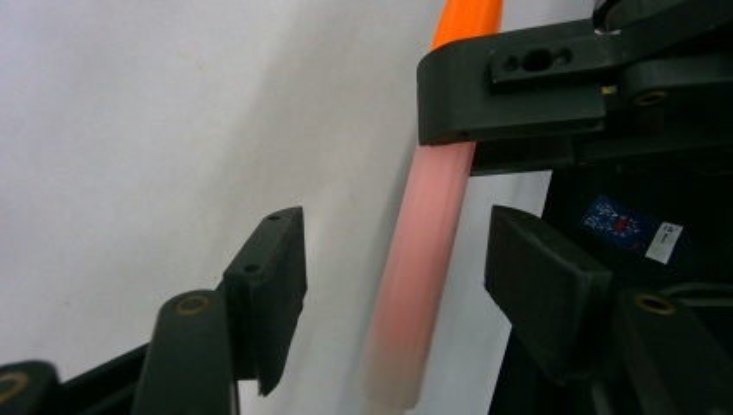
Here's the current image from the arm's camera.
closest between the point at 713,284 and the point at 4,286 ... The point at 4,286.
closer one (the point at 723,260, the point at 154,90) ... The point at 154,90.
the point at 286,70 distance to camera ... 17.4 centimeters.
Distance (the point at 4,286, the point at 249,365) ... 11.5 centimeters.
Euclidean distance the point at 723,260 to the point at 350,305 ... 24.9 centimeters.
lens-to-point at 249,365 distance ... 8.6 centimeters.
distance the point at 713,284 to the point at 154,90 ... 33.1 centimeters.
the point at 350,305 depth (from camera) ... 16.8 centimeters.
